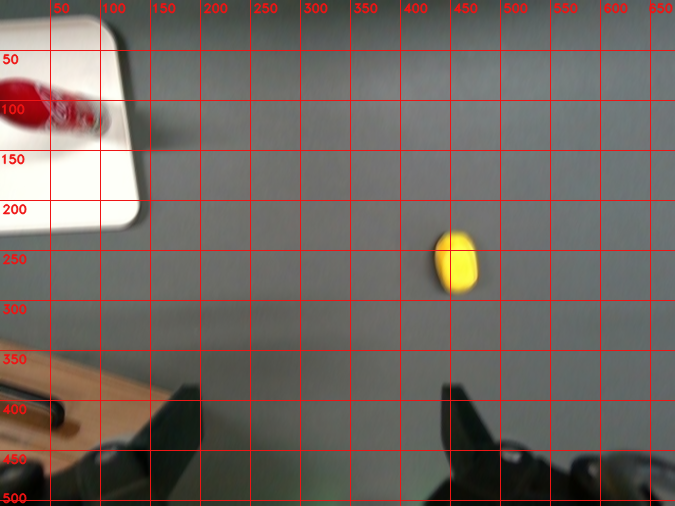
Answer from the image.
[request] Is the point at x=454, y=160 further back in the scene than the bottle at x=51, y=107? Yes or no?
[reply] yes
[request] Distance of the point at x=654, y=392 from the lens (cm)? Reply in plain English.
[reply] Close to 59.8 centimeters.
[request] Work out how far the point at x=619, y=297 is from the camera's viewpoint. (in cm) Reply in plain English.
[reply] Maybe 57.1 centimeters.
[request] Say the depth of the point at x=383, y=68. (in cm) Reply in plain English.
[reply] 51.8 centimeters, roughly.
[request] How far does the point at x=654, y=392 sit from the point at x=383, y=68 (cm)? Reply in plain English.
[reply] Roughly 61.1 centimeters.
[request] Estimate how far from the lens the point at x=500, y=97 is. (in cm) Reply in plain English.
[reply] The depth is 52.2 centimeters.
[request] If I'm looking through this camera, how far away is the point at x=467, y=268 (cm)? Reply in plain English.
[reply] Somewhere near 52.4 centimeters.
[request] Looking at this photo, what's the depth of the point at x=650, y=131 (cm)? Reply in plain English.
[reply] The depth is 52.6 centimeters.
